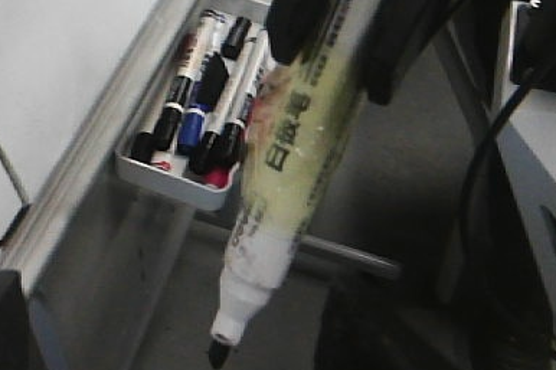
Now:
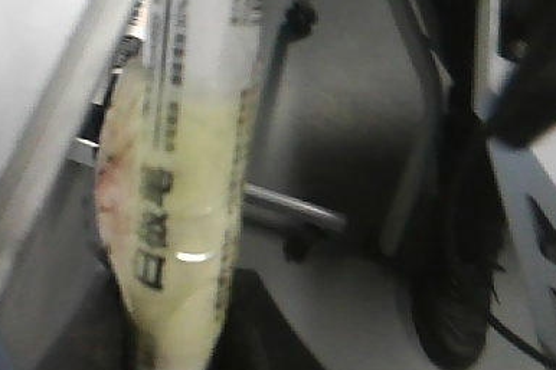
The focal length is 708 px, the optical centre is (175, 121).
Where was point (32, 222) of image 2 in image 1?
[84, 196]
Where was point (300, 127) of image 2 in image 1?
[355, 177]
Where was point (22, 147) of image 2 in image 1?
[78, 138]
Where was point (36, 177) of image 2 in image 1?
[88, 162]
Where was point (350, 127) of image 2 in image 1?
[406, 178]
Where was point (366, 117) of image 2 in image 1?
[422, 169]
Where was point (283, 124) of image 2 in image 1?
[338, 174]
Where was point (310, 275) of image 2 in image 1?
hidden
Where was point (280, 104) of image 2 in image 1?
hidden
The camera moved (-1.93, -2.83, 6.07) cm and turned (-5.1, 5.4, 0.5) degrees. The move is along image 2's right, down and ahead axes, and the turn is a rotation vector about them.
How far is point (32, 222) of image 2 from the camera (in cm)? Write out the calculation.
Same point in image 1: (84, 196)
Lens distortion: small
With the camera's turn undone = (84, 196) rotated by (5.1, -5.4, -0.5) degrees = (16, 134)
Shift in y = 134 − 222 = -88 px
Pixels from centre = 134 − 121 = 13 px
Depth = (focal length × move down − pixels from centre × move ahead) ÷ shift = (708 × (-2.83) − 13 × 6.07) ÷ (-88) = (-2003.64 − 78.91) ÷ (-88) = -2082.55 ÷ (-88) = 23.7 cm
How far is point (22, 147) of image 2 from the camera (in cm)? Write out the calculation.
Same point in image 1: (78, 138)
Lens distortion: small
With the camera's turn undone = (78, 138) rotated by (5.1, -5.4, -0.5) degrees = (9, 76)
Shift in y = 76 − 147 = -71 px
Pixels from centre = 76 − 121 = -45 px
Depth = (focal length × move down − pixels from centre × move ahead) ÷ shift = (708 × (-2.83) − (-45) × 6.07) ÷ (-71) = (-2003.64 − (-273.15)) ÷ (-71) = -1730.49 ÷ (-71) = 24.4 cm
